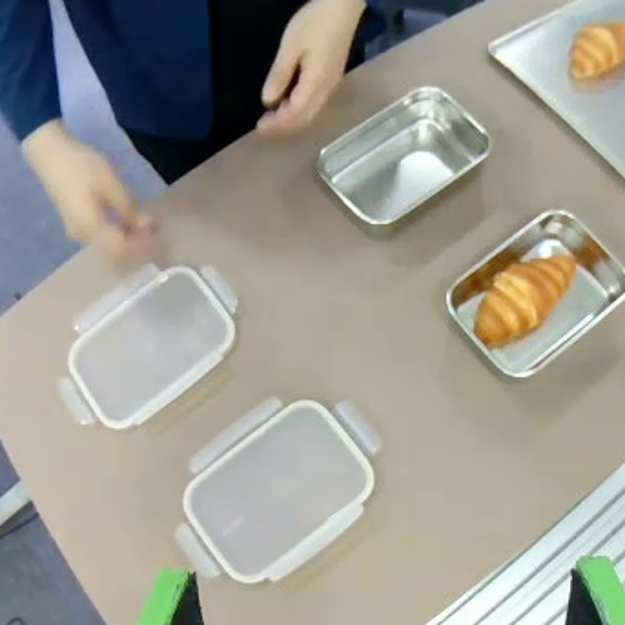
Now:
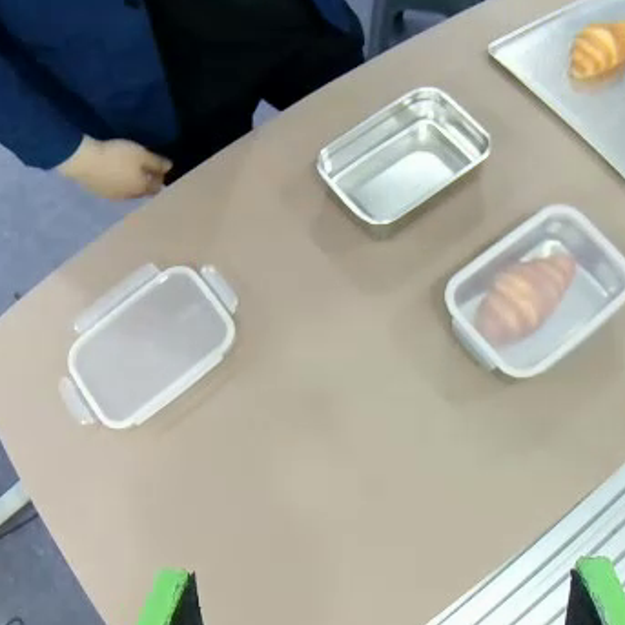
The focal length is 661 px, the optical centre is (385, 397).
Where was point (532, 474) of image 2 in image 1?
[532, 474]
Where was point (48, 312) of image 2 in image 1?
[48, 312]
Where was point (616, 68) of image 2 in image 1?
[616, 67]
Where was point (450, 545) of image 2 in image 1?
[451, 545]
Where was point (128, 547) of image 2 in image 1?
[129, 547]
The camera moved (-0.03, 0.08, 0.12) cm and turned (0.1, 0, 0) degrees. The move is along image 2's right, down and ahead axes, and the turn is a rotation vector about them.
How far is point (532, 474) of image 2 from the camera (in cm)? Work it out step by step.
Same point in image 1: (532, 474)
Lens distortion: small
Without the rotation = (532, 474) rotated by (-0.1, 0, 0) degrees = (532, 475)
Disparity in y = 475 - 474 = 1 px, too small to triangulate
Depth ≈ 68.4 cm
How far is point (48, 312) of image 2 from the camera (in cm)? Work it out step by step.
Same point in image 1: (48, 312)
Lens distortion: too large to triangulate
Depth ≈ 74.0 cm
